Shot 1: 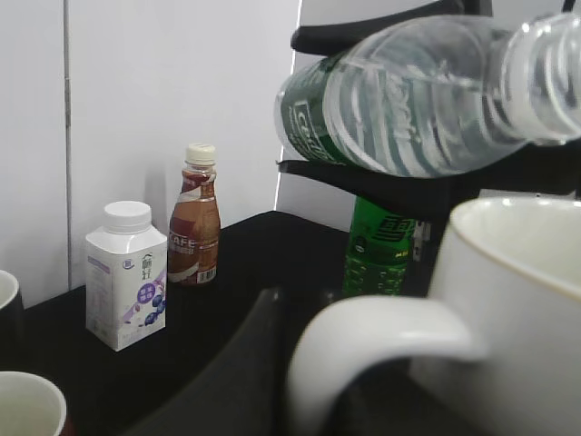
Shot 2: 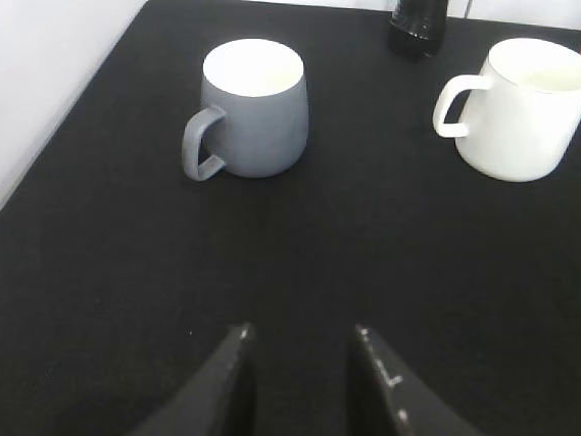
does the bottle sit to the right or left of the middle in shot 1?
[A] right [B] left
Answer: B
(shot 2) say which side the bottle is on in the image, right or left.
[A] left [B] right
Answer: B
